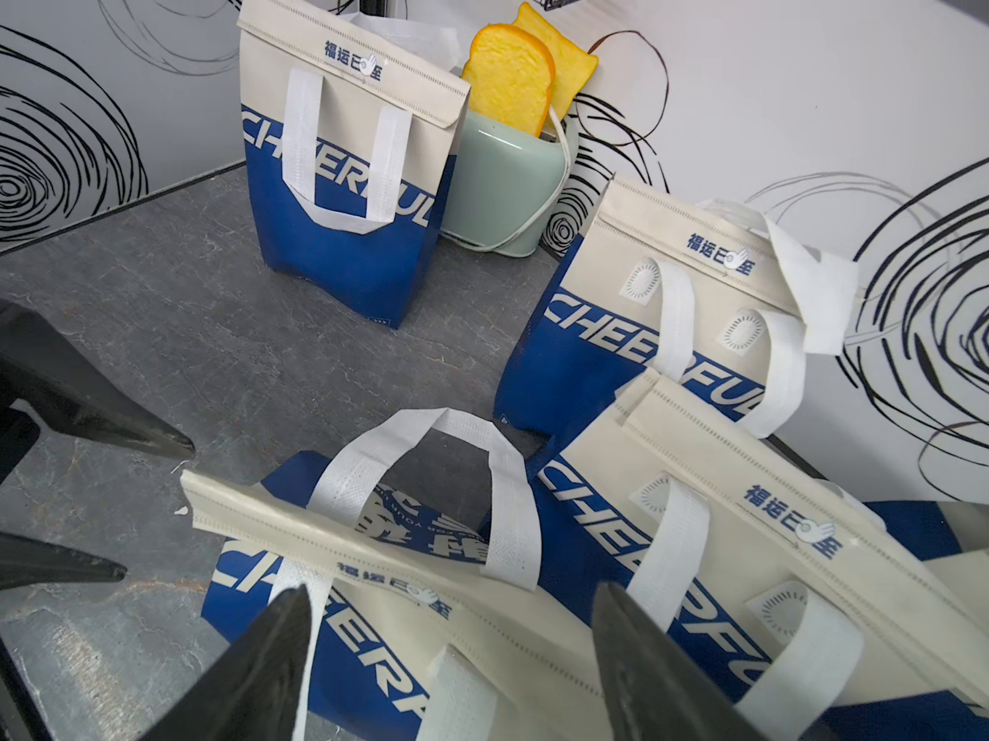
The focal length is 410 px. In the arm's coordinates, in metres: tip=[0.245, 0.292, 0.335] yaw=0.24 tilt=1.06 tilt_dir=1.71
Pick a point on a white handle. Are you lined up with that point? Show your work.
White handle: at (301, 114)
Spot straight below the gripper: (410, 634)
Gap right in the image ≈ -0.111 m
Gap up in the image ≈ 0.328 m
Image right, in the arm's axes = (cos(yaw), sin(yaw)) = (cos(0.24), sin(0.24)) = (0.971, 0.238)
Image up, in the arm's axes = (-sin(yaw), cos(yaw)) = (-0.238, 0.971)
Move = gap right × image right + gap up × image up = -0.111 × (0.971, 0.238) + 0.328 × (-0.238, 0.971) = (-0.186, 0.292) m
New position = tip + move = (0.245, 0.292) + (-0.186, 0.292) = (0.059, 0.584) m
Length of the move = √((-0.186)² + 0.292²) = 0.346 m
Lined up (within 0.02 m)? 0.346 ≥ 0.02, so no
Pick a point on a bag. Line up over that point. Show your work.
Bag: at (350, 181)
Spot straight below the gripper: (410, 634)
Gap right in the image ≈ -0.078 m
Gap up in the image ≈ 0.347 m
Image right, in the arm's axes = (cos(yaw), sin(yaw)) = (cos(0.24), sin(0.24)) = (0.971, 0.238)
Image up, in the arm's axes = (-sin(yaw), cos(yaw)) = (-0.238, 0.971)
Move = gap right × image right + gap up × image up = -0.078 × (0.971, 0.238) + 0.347 × (-0.238, 0.971) = (-0.158, 0.318) m
New position = tip + move = (0.245, 0.292) + (-0.158, 0.318) = (0.087, 0.610) m
Length of the move = √((-0.158)² + 0.318²) = 0.355 m
Already lined up (within 0.02 m)? 0.355 ≥ 0.02, so no
